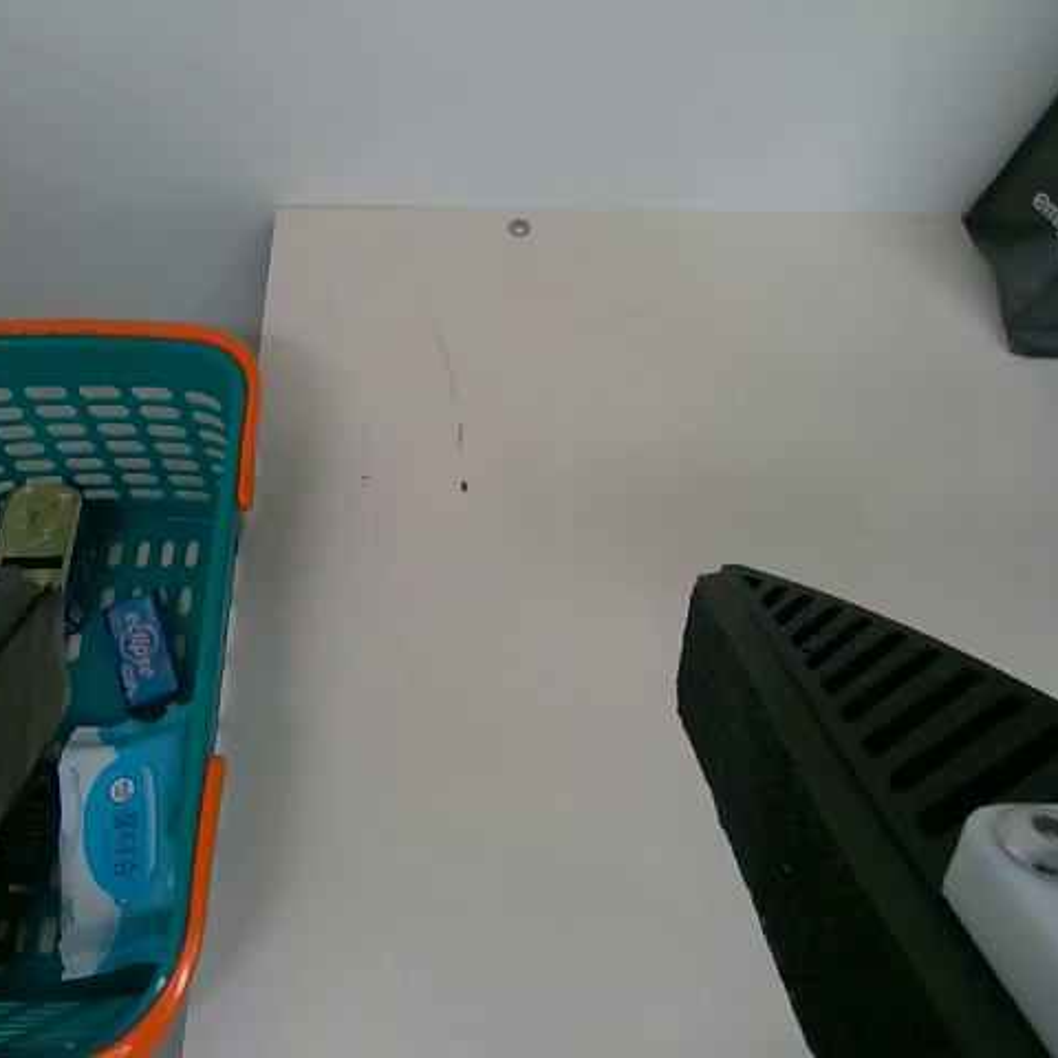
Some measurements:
<question>Tell me the width of the small blue box at pixel column 131, row 618 in the real world. A rough figure will do. Tell me briefly.</question>
<answer>Just about 0.03 m.</answer>
